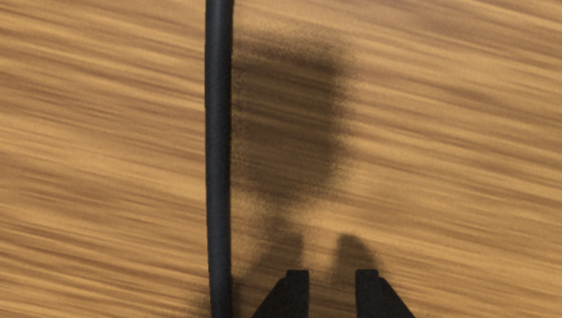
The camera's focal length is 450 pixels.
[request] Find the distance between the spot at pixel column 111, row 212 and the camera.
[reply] around 14.9 centimeters
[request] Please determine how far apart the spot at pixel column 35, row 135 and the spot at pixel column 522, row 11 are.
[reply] around 14.4 centimeters
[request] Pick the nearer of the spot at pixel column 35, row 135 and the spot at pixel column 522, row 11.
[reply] the spot at pixel column 522, row 11
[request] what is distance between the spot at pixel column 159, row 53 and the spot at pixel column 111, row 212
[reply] around 5.4 centimeters
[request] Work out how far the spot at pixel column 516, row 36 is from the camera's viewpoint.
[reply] around 11.6 centimeters
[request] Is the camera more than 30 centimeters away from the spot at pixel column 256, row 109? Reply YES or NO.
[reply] NO
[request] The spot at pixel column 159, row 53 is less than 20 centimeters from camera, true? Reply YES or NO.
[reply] YES
